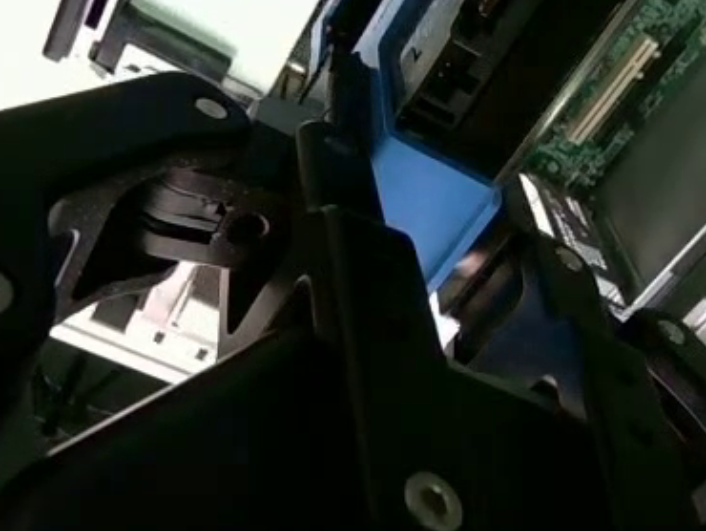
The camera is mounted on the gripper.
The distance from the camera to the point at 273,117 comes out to 5 in.
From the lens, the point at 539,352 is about 4 in away.
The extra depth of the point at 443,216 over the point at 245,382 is 2 in.
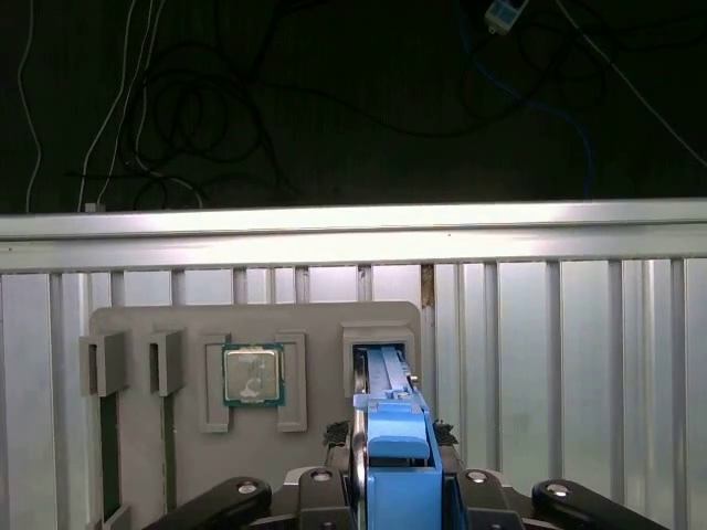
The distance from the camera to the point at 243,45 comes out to 43 in.
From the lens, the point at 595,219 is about 11 in away.
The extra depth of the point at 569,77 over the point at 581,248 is 32 in.
